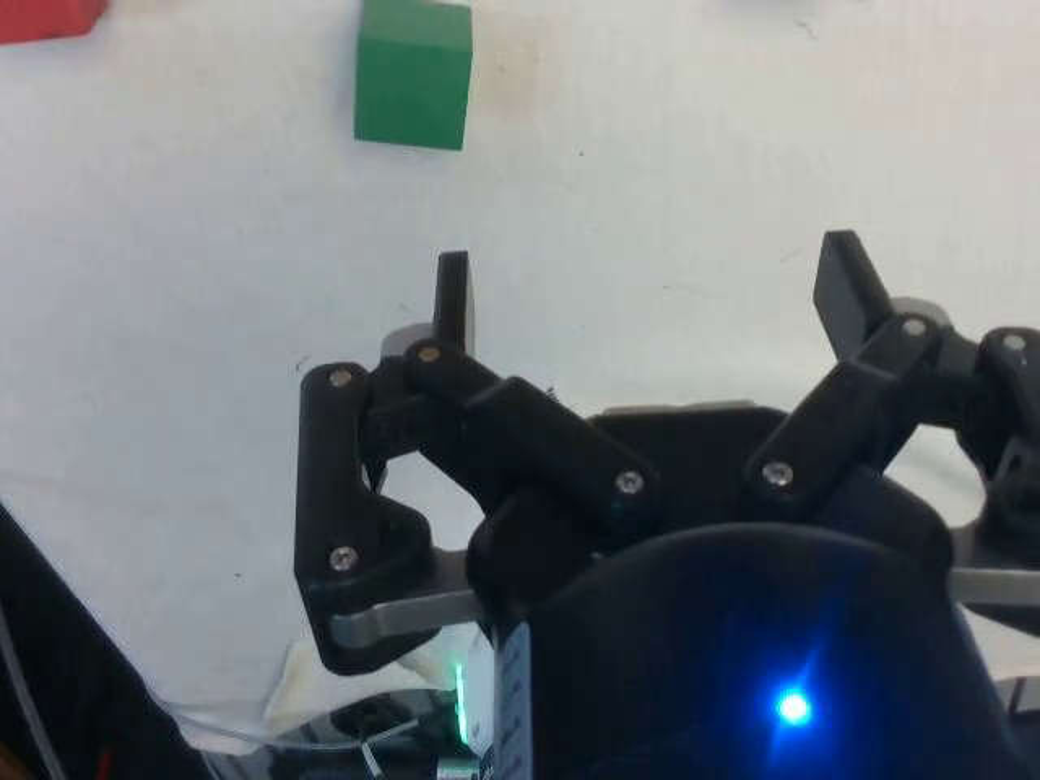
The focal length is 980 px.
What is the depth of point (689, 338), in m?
0.607
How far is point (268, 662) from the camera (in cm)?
81.3
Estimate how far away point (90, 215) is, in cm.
52.8
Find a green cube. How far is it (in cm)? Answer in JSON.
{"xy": [413, 41], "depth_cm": 42.7}
